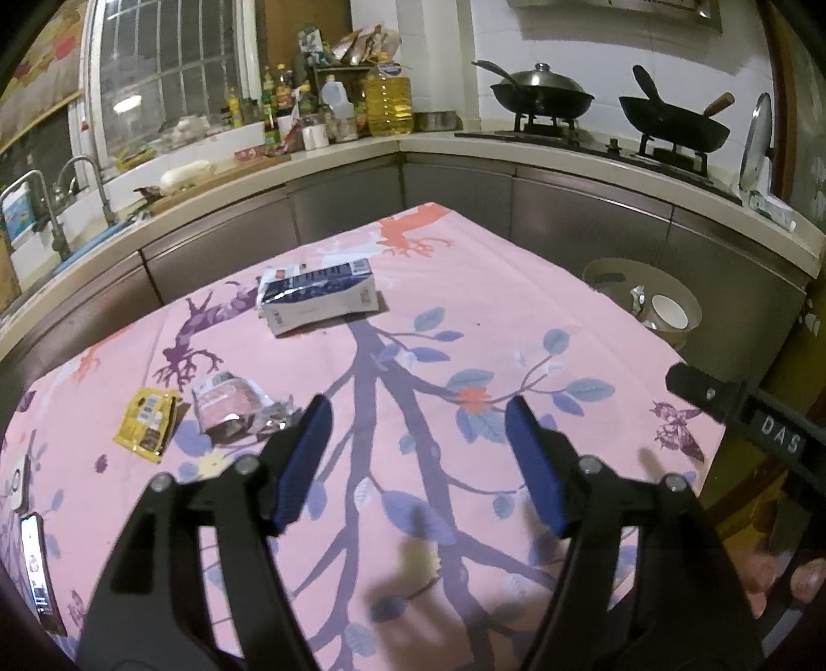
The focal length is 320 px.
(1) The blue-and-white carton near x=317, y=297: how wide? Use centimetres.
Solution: approx. 5.2 centimetres
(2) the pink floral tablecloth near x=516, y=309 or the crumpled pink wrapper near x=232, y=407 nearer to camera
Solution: the crumpled pink wrapper
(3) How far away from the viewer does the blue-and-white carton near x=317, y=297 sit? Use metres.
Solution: approx. 0.308 metres
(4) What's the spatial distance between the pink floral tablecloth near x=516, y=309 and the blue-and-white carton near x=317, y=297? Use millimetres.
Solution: approx. 210 millimetres
